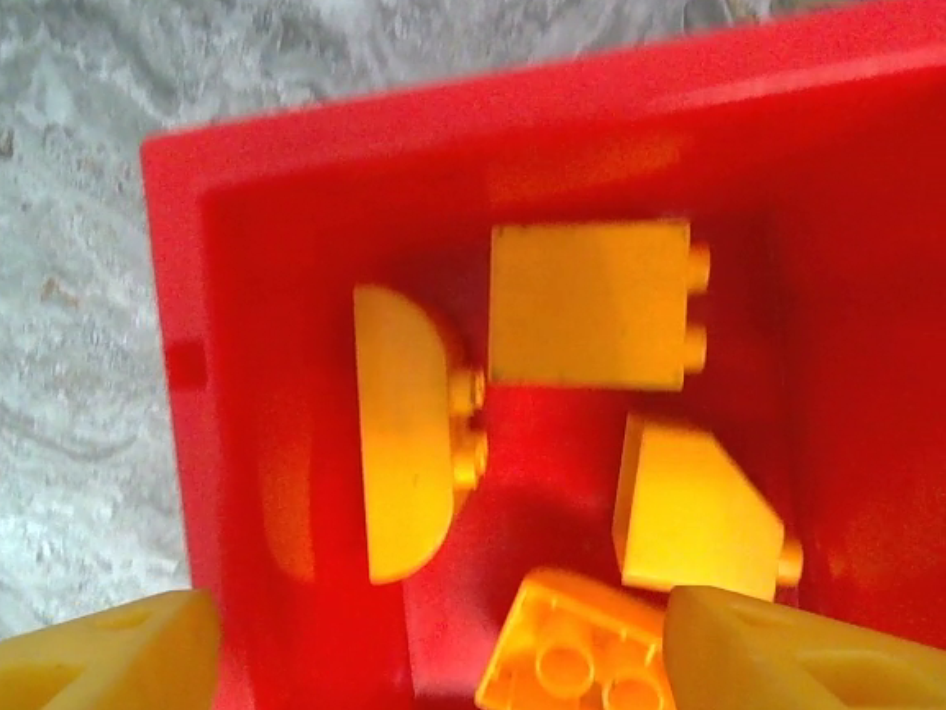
In the camera's view, should the gripper head left or right to get from the round-topped brick located at <409, 432> to the square brick located at <594, 302>?
Answer: right
Suppose this photo were printed on window glass so it reads correctly from indoors. Seen from indoors, is the round-topped brick located at <409, 432> to the left or right of the slanted brick located at <695, 510>?
Answer: left
